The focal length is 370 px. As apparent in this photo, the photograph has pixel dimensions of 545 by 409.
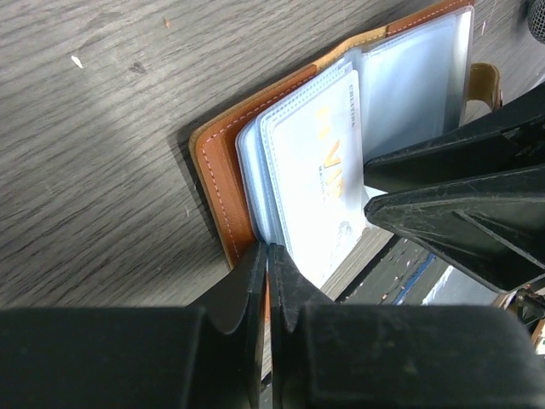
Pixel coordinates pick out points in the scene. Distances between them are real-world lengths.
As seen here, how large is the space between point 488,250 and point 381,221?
58mm

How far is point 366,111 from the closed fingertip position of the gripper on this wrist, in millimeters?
75

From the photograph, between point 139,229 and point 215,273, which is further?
point 215,273

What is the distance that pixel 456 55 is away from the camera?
17.3 cm

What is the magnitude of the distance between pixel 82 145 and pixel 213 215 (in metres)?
0.049

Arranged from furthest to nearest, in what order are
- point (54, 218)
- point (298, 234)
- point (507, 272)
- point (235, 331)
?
point (507, 272), point (298, 234), point (54, 218), point (235, 331)

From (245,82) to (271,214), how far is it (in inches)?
1.90

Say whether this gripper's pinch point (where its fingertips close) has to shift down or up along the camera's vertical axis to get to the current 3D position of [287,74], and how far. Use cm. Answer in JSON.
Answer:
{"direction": "up", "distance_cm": 6.6}

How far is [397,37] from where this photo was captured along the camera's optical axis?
0.501ft

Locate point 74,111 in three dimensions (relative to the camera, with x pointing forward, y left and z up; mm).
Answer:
(90, 49, 23)

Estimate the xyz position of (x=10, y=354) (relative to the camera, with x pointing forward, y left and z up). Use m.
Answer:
(0.032, 0.023, -0.013)

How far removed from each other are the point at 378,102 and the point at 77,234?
128 millimetres

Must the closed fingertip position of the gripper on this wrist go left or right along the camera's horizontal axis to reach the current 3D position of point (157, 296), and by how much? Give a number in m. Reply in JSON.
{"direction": "left", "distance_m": 0.036}

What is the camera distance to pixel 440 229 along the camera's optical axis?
0.165 meters

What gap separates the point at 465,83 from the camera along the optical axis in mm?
185

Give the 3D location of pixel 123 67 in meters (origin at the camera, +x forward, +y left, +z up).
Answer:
(0.095, 0.039, 0.035)

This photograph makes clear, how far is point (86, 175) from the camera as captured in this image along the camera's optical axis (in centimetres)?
9.7

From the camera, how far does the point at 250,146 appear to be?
0.395ft

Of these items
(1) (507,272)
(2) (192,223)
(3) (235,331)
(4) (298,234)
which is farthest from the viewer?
(1) (507,272)

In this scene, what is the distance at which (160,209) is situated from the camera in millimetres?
116

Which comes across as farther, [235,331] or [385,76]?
[385,76]

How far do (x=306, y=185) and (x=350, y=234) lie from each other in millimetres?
53

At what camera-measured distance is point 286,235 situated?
145 millimetres

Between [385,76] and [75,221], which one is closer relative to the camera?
[75,221]

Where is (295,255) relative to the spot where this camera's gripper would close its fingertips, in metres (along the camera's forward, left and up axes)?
(0.005, -0.013, -0.002)

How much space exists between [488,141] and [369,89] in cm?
5.9

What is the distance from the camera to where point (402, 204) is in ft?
0.509
